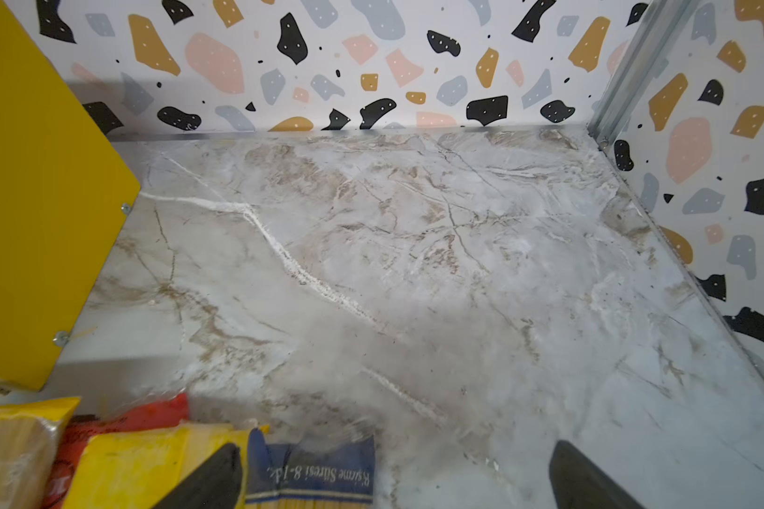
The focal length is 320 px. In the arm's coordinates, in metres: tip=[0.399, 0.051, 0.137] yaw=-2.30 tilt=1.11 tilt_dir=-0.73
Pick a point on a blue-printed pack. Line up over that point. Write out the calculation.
Blue-printed pack: at (311, 486)
Where the gripper would land: (394, 493)
Gap right in the picture ~ -0.042 m
Gap up in the picture ~ 0.000 m
Picture right, in the arm's axes = (cos(yaw), sin(yaw)) = (cos(-2.30), sin(-2.30)) = (-0.666, -0.746)
Picture up, in the arm's axes = (-sin(yaw), cos(yaw)) = (0.746, -0.666)
Move = gap right * picture right + gap up * picture up = -0.042 * (-0.666, -0.746) + 0.000 * (0.746, -0.666) = (0.028, 0.031) m
Goal = tip + move = (0.399, 0.051) + (0.028, 0.031) = (0.427, 0.082) m
Distance to move = sqrt(0.028**2 + 0.031**2) = 0.042 m
Already lined up (within 0.02 m)? 0.042 >= 0.02, so no
